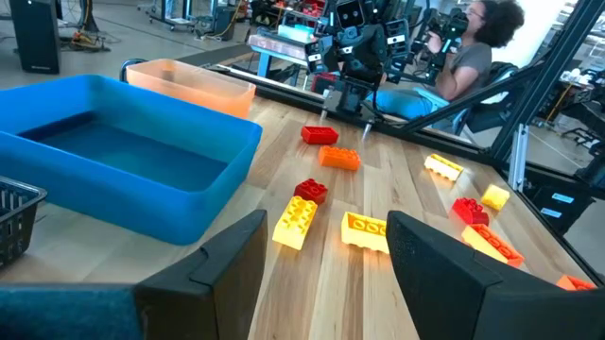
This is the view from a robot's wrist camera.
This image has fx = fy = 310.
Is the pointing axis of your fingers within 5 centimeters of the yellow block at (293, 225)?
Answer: no
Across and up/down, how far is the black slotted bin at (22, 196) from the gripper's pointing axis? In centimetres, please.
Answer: left 21.9 centimeters; down 3.8 centimeters
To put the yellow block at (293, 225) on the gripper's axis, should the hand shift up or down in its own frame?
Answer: down
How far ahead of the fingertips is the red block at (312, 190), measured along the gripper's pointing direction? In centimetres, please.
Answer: 25.9 centimeters
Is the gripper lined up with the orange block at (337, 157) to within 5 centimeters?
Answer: no
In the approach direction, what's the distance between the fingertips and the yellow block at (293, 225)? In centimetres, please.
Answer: 18.1 centimeters
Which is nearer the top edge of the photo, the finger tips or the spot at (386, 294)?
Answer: the finger tips
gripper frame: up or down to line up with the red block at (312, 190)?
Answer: down
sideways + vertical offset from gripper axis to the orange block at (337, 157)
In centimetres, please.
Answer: right 4.0 centimeters; down 9.0 centimeters
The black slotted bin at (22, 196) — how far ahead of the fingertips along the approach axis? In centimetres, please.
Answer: 10.7 centimeters
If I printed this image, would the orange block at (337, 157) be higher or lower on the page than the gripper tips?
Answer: higher
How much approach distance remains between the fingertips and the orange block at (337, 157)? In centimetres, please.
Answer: 37.7 centimeters
